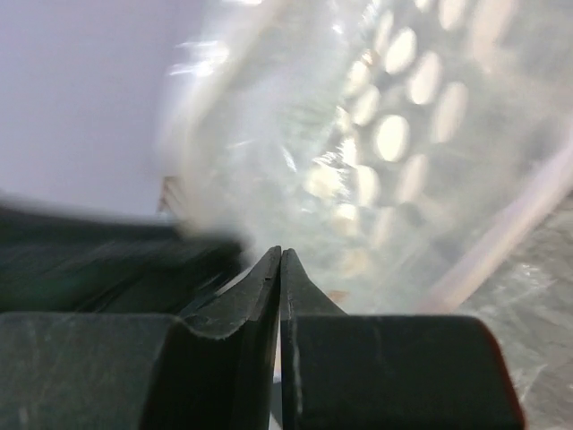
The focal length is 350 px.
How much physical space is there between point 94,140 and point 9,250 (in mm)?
547

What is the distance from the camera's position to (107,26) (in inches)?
19.78

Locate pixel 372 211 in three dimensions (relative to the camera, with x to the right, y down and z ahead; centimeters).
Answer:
(7.0, -0.1, 31.6)

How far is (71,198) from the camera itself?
0.594 m

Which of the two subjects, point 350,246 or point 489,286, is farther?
point 350,246

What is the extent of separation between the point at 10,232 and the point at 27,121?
1.710ft

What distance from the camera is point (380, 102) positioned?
0.987ft

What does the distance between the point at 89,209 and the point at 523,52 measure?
0.656 meters

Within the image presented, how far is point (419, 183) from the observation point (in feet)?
0.911

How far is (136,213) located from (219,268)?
0.626 metres

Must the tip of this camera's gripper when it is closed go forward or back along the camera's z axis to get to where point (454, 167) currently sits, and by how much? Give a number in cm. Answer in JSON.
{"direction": "forward", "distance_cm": 10.7}

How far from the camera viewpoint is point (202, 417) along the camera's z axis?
0.137 ft

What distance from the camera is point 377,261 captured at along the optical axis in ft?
1.032

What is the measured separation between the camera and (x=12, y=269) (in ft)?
0.309

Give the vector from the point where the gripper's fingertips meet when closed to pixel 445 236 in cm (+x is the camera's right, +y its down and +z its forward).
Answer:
(12.0, -0.1, 11.5)

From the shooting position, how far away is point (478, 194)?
244mm

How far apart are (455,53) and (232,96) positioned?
0.314 metres

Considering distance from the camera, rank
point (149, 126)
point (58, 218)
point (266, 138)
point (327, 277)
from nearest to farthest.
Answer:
point (58, 218)
point (327, 277)
point (266, 138)
point (149, 126)

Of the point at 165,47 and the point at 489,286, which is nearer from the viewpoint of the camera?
the point at 489,286

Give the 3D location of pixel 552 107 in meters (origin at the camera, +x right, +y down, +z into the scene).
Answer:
(0.155, -0.063, 0.208)

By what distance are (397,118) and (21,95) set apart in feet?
1.679

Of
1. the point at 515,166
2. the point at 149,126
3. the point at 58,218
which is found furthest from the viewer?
the point at 149,126

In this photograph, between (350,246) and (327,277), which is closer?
(350,246)

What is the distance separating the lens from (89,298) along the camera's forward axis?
0.349ft

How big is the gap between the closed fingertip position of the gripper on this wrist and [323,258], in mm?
224

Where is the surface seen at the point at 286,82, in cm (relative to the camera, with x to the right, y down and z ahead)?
(-0.8, -14.7, 39.6)

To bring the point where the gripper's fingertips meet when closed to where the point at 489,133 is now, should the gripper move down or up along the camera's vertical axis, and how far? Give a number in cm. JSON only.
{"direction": "up", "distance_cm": 7.3}
